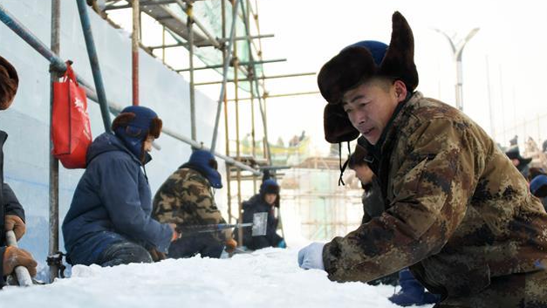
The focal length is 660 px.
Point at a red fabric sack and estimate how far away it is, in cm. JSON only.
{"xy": [70, 121], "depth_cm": 257.1}
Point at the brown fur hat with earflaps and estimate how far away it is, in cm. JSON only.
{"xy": [363, 71], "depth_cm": 166.6}
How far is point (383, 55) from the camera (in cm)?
168.9
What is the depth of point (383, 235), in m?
1.440
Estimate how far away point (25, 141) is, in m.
3.369
